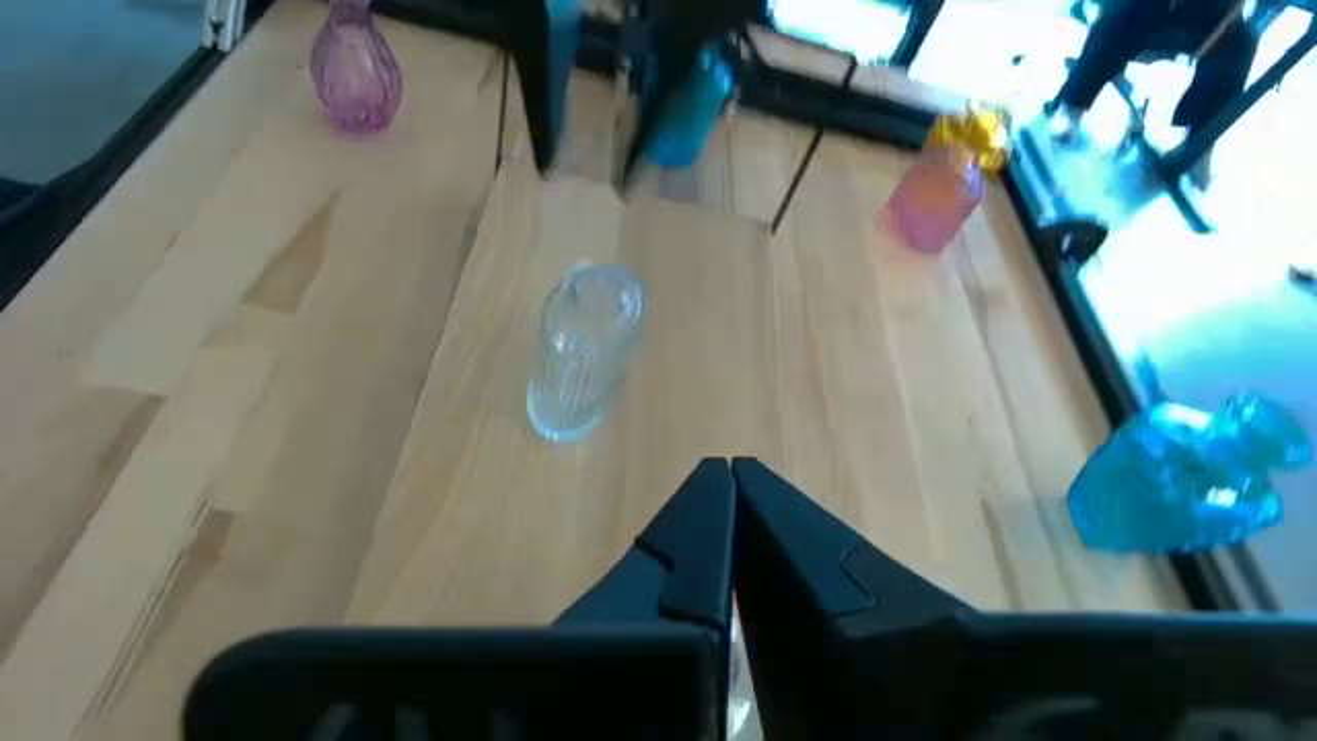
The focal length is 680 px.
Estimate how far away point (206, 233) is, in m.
0.413
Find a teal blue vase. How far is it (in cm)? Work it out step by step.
Pixel: (1173, 492)
Opposite edges: (1181, 406), (1197, 549)
Size in pixels = sqrt((1197 - 1181)^2 + (549 - 406)^2) = 144 px
Real size ≈ 8.6 cm
Distance from the camera = focal length * real size / size in pixels = 680 * 8.6 / 144 = 40.6 cm
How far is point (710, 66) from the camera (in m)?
0.534
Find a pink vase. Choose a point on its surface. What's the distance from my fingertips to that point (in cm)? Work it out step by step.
Where the fingertips would meet: pixel (735, 487), depth ≈ 10.9 cm
Pink vase: pixel (354, 64), depth ≈ 45.9 cm
Forward = object depth - fingertip depth = 45.9 - 10.9 = 35.0 cm
Right of the fingertips ≈ -22.8 cm
Down from the fingertips ≈ -23.0 cm
Total distance = sqrt(forward^2 + right^2 + down^2) = sqrt(35.0^2 + (-22.8)^2 + (-23.0)^2) = 47.7 cm
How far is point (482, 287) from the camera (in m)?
0.386
